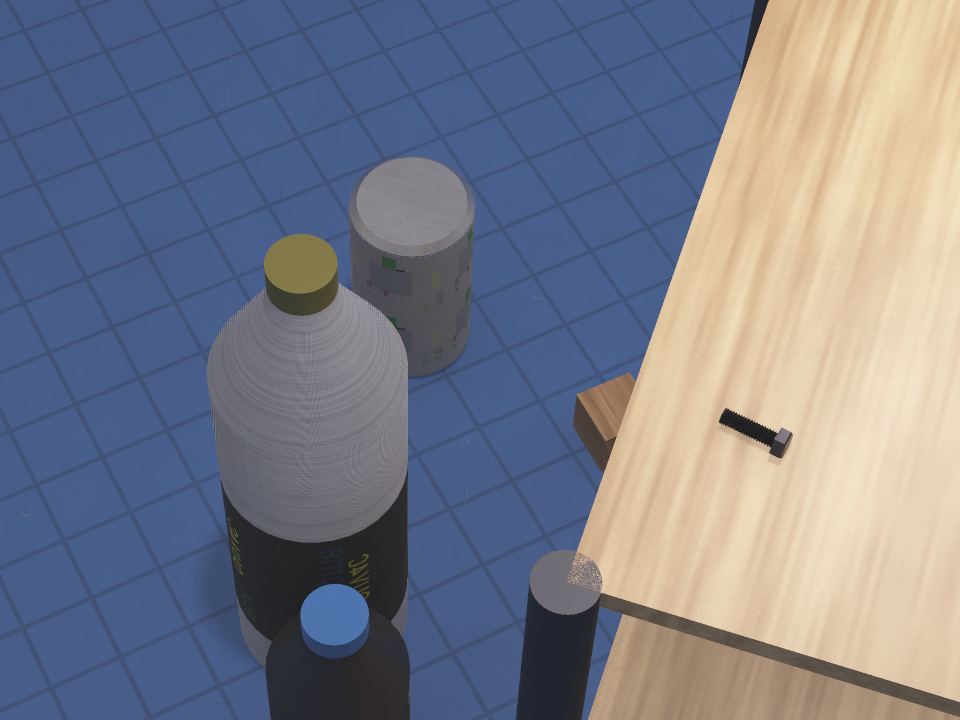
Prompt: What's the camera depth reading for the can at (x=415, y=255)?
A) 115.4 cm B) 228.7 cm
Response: A) 115.4 cm

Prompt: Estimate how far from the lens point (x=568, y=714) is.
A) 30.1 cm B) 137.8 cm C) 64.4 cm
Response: C) 64.4 cm

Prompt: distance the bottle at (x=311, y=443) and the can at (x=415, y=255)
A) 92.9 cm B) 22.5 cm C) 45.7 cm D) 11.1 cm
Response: B) 22.5 cm

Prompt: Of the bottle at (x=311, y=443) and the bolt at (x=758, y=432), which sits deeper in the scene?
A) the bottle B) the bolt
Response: A) the bottle

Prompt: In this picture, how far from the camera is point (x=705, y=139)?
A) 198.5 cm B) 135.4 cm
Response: B) 135.4 cm

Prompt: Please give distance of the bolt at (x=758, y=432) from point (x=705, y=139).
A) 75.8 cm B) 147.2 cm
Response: A) 75.8 cm

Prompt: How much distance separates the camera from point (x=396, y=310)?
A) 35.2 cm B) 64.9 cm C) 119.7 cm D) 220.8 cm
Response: C) 119.7 cm

